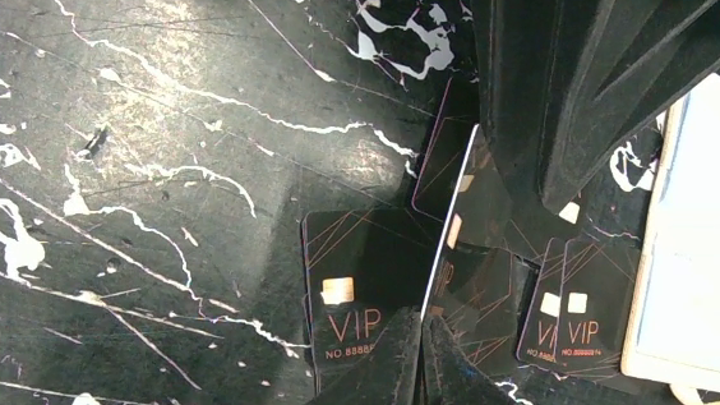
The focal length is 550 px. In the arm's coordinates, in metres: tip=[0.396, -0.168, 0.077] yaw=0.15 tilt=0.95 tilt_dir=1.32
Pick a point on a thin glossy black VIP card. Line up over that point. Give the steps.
Thin glossy black VIP card: at (368, 248)
Going straight down, the gripper lands at: (350, 305)
Gap right in the image ≈ 0.007 m
Gap up in the image ≈ 0.020 m
Image right, in the arm's axes = (cos(yaw), sin(yaw)) = (cos(0.15), sin(0.15)) = (0.989, 0.149)
Image up, in the arm's axes = (-sin(yaw), cos(yaw)) = (-0.149, 0.989)
Move = gap right × image right + gap up × image up = 0.007 × (0.989, 0.149) + 0.020 × (-0.149, 0.989) = (0.004, 0.021) m
New position = tip + move = (0.396, -0.168) + (0.004, 0.021) = (0.400, -0.147) m
Length of the move = √(0.004² + 0.021²) = 0.021 m
Already lined up (within 0.02 m)? 0.021 ≥ 0.02, so no
